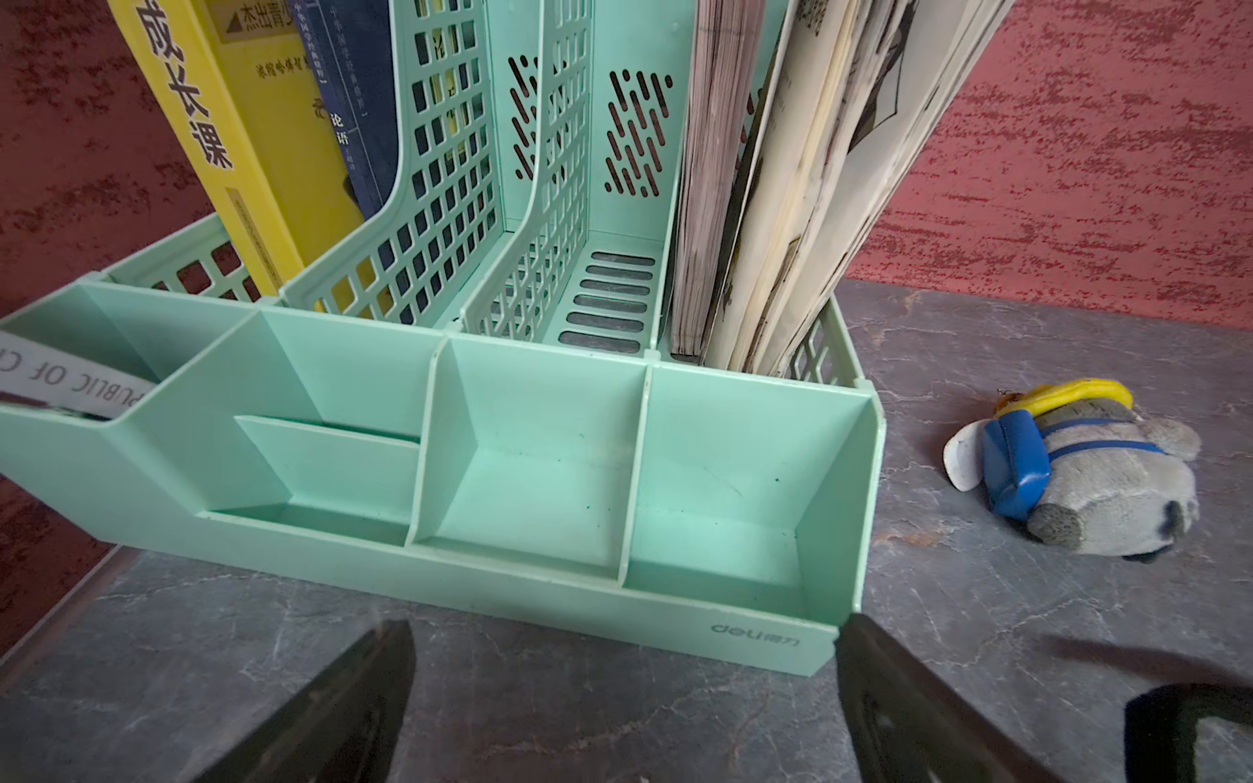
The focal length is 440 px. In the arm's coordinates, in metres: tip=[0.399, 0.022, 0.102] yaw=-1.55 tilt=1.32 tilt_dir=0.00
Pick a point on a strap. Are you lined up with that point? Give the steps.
Strap: pixel (1094, 444)
Spot straight below the gripper: (607, 748)
Gap right in the picture ≈ 0.220 m
Gap up in the picture ≈ 0.094 m
Picture right, in the arm's axes = (cos(yaw), sin(yaw)) = (cos(-1.55), sin(-1.55)) = (0.021, -1.000)
Picture up, in the arm's axes = (-sin(yaw), cos(yaw)) = (1.000, 0.021)
Move = gap right × picture right + gap up × picture up = 0.220 × (0.021, -1.000) + 0.094 × (1.000, 0.021) = (0.099, -0.218) m
New position = tip + move = (0.399, 0.022) + (0.099, -0.218) = (0.498, -0.196) m
Distance to move = √(0.099² + (-0.218)²) = 0.239 m
Lined up (within 0.02 m)? 0.239 ≥ 0.02, so no
